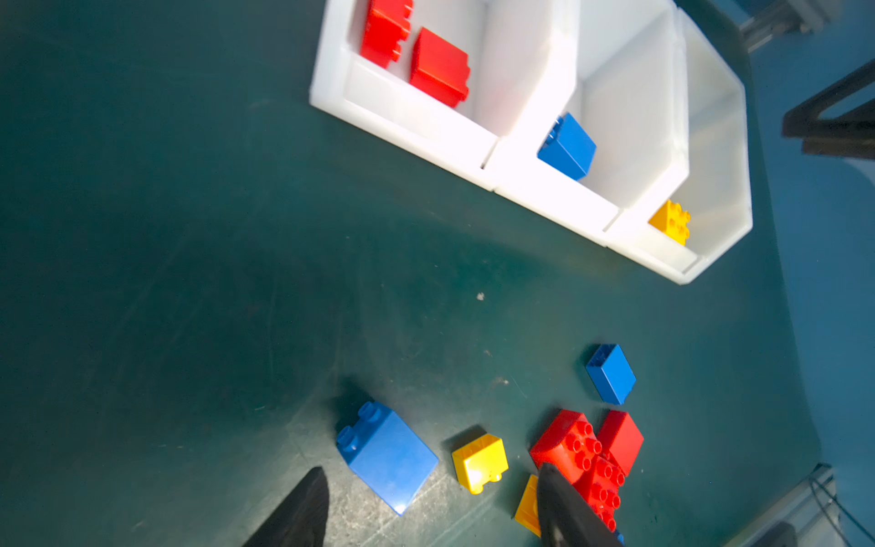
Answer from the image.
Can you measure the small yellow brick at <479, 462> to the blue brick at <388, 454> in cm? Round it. Somewhere around 7cm.
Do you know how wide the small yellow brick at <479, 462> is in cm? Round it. Looks like 3cm.
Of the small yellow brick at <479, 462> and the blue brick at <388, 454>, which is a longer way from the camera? My answer is the small yellow brick.
